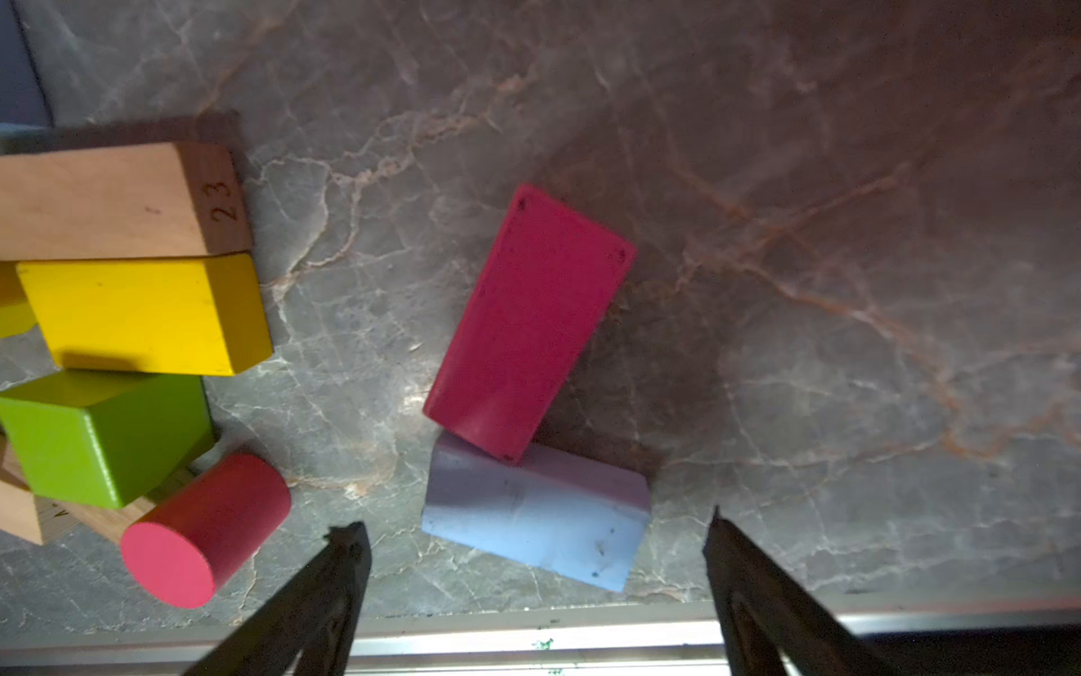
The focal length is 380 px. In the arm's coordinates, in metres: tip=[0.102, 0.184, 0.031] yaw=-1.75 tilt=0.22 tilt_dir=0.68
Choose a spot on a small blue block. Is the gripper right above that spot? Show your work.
Small blue block: at (557, 512)
Spot straight below the gripper: (542, 516)
Error right in the image ≈ 0.005 m
Error up in the image ≈ 0.002 m
Image right, in the arm's axes = (cos(yaw), sin(yaw)) = (cos(-1.75), sin(-1.75)) = (-0.178, -0.984)
Image up, in the arm's axes = (-sin(yaw), cos(yaw)) = (0.984, -0.178)
Move = error right · image right + error up · image up = 0.005 · (-0.178, -0.984) + 0.002 · (0.984, -0.178) = (0.001, -0.005) m
New position = tip + move = (0.102, 0.184) + (0.001, -0.005) = (0.103, 0.179) m
Distance to move = √(0.001² + (-0.005)²) = 0.005 m
Lined up (within 0.02 m)? 0.005 < 0.02, so yes
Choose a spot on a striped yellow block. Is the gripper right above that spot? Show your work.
Striped yellow block: at (152, 315)
Spot straight below the gripper: (542, 516)
Error right in the image ≈ -0.103 m
Error up in the image ≈ 0.051 m
Image right, in the arm's axes = (cos(yaw), sin(yaw)) = (cos(-1.75), sin(-1.75)) = (-0.178, -0.984)
Image up, in the arm's axes = (-sin(yaw), cos(yaw)) = (0.984, -0.178)
Move = error right · image right + error up · image up = -0.103 · (-0.178, -0.984) + 0.051 · (0.984, -0.178) = (0.069, 0.092) m
New position = tip + move = (0.102, 0.184) + (0.069, 0.092) = (0.171, 0.276) m
Distance to move = √(0.069² + 0.092²) = 0.115 m
Lined up (within 0.02 m)? 0.115 ≥ 0.02, so no
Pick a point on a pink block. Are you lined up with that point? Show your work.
Pink block: at (557, 266)
Spot straight below the gripper: (542, 516)
Error right in the image ≈ 0.004 m
Error up in the image ≈ 0.065 m
Image right, in the arm's axes = (cos(yaw), sin(yaw)) = (cos(-1.75), sin(-1.75)) = (-0.178, -0.984)
Image up, in the arm's axes = (-sin(yaw), cos(yaw)) = (0.984, -0.178)
Move = error right · image right + error up · image up = 0.004 · (-0.178, -0.984) + 0.065 · (0.984, -0.178) = (0.063, -0.016) m
New position = tip + move = (0.102, 0.184) + (0.063, -0.016) = (0.165, 0.168) m
Distance to move = √(0.063² + (-0.016)²) = 0.065 m
Lined up (within 0.02 m)? 0.065 ≥ 0.02, so no
